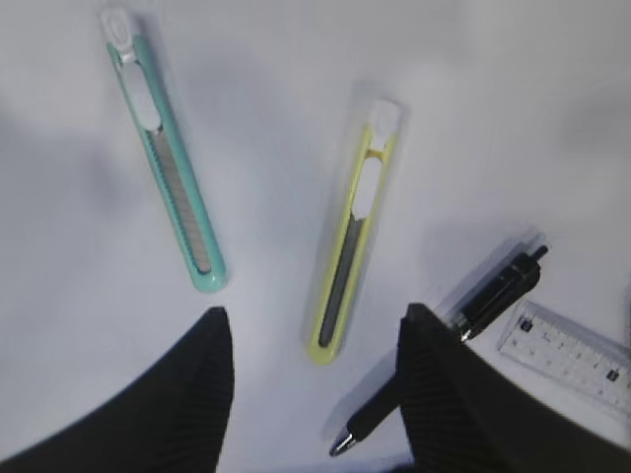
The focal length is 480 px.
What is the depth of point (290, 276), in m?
0.237
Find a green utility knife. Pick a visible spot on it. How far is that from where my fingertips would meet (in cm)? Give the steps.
Where the fingertips would meet: at (312, 319), depth ≈ 12.1 cm
Green utility knife: at (163, 149), depth ≈ 21.7 cm
Ahead = object depth − fingertip depth = 21.7 − 12.1 = 9.6 cm
Right of the fingertips ≈ -6.8 cm
Down from the fingertips ≈ -5.6 cm
Total distance = √(ahead² + right² + down²) = √(9.6² + (-6.8)² + (-5.6)²) = 13.0 cm
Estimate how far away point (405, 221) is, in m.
0.235
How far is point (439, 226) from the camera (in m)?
0.236
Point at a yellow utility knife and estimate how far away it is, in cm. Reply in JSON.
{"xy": [351, 233], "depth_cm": 22.6}
